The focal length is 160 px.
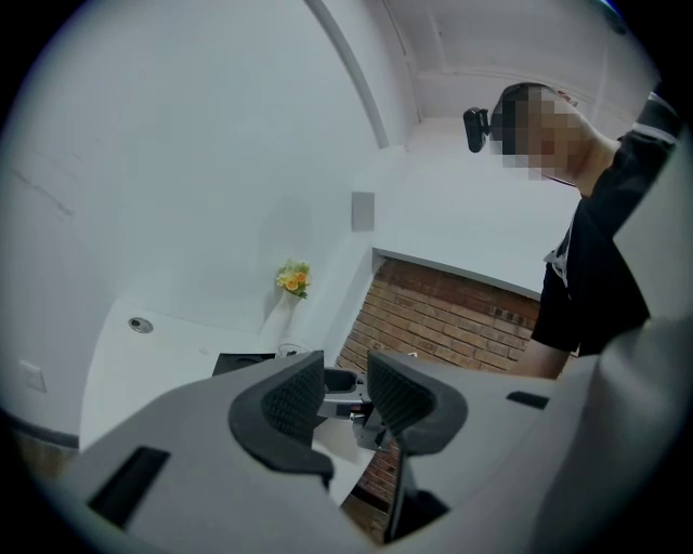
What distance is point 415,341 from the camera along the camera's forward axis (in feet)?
2.52

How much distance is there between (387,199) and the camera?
35.18 inches

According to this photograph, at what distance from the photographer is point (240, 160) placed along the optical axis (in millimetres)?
387

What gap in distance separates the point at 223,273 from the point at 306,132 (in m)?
0.62

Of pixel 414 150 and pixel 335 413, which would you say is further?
pixel 414 150

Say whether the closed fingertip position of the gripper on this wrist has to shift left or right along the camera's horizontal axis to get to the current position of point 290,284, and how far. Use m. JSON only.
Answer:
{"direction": "left", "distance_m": 0.188}

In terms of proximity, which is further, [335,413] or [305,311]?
[305,311]

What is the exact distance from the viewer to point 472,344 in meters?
0.64

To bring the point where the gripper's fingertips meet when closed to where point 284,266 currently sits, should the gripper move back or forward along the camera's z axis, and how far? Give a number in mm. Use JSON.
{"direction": "forward", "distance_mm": 494}

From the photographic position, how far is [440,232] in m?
0.77

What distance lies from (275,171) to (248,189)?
122mm

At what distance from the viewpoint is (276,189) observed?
522mm

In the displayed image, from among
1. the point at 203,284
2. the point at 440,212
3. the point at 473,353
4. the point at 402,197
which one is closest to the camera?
the point at 203,284

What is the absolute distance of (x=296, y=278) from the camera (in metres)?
0.52

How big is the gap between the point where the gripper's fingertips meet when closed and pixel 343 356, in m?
0.88

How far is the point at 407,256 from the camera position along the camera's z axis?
821 millimetres

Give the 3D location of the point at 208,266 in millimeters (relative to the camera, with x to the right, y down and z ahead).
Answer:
(-420, -28, 411)

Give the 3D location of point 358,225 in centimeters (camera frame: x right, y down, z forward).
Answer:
(7.0, -28.9, 91.2)

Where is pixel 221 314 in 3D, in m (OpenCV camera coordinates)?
(-0.434, 0.134, 0.480)

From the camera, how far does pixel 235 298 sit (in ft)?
1.68

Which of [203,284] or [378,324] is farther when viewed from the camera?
[378,324]

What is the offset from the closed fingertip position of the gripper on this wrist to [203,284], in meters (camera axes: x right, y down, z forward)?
(-0.450, -0.028, 0.299)

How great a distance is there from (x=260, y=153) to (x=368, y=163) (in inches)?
27.23

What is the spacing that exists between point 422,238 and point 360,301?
19.50 inches

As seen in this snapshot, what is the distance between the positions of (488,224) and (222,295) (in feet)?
3.96

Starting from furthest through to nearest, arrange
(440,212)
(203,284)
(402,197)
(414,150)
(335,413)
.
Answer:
(414,150)
(402,197)
(440,212)
(203,284)
(335,413)

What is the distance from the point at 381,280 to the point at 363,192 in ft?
1.69
